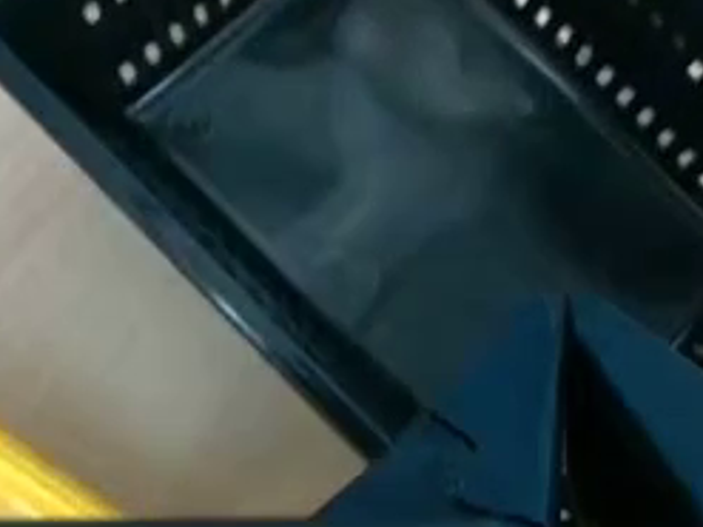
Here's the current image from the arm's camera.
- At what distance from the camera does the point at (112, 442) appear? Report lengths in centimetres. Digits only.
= 22.2
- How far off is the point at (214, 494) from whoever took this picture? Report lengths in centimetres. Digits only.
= 22.1
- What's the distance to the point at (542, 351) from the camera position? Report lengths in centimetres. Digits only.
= 8.7
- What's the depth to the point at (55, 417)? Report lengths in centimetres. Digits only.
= 22.2
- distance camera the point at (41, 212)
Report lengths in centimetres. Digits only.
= 22.9
